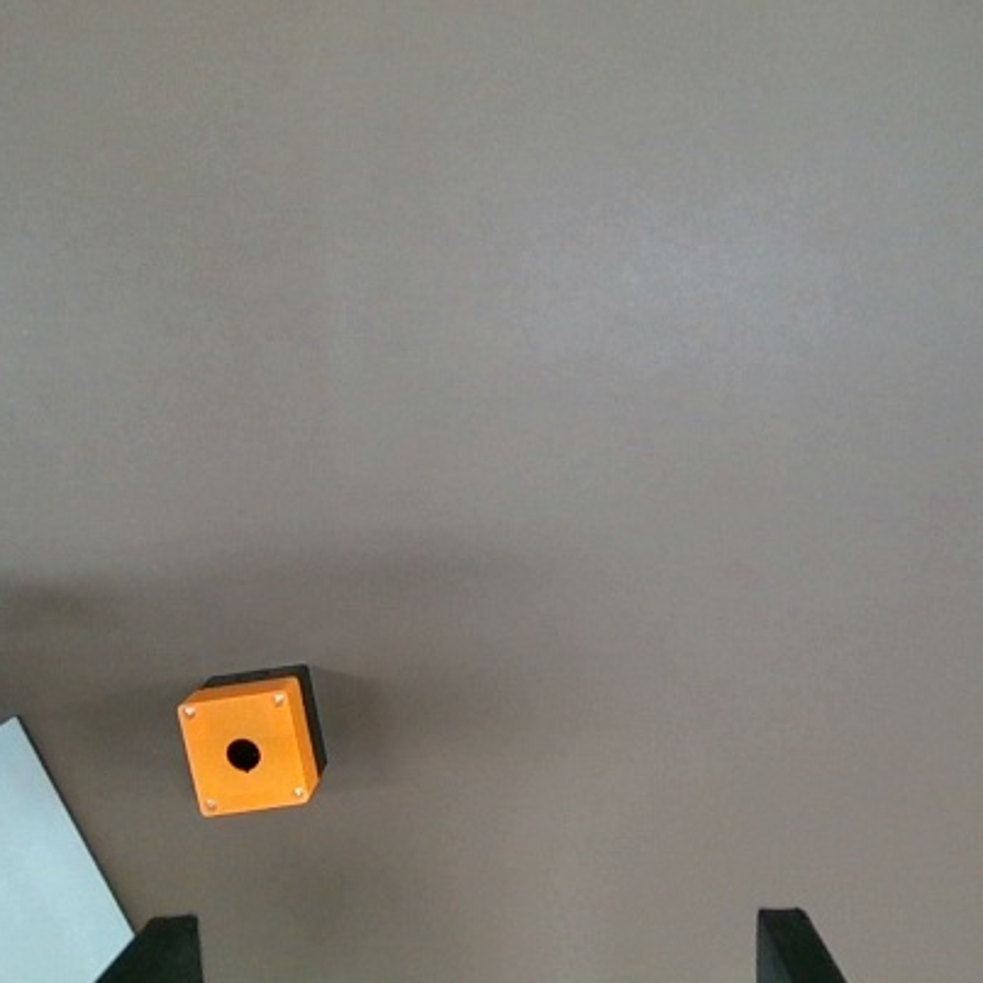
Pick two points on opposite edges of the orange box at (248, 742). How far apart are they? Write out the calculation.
Real span ≈ 8.5 cm
Edge pixels: (186, 752), (319, 731)
Apparent span = √((319 - 186)² + (752 - 731)²) = 135 px
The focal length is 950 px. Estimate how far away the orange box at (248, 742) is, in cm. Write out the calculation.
Depth = focal length · real span / apparent span = 950 · 8.5 / 135 = 59.8 cm
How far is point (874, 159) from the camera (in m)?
0.60
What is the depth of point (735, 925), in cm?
71.0
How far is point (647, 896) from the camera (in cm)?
70.5
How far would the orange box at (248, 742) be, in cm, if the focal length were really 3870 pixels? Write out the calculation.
Depth = focal length · real span / apparent span = 3870 · 8.5 / 135 = 243.7 cm
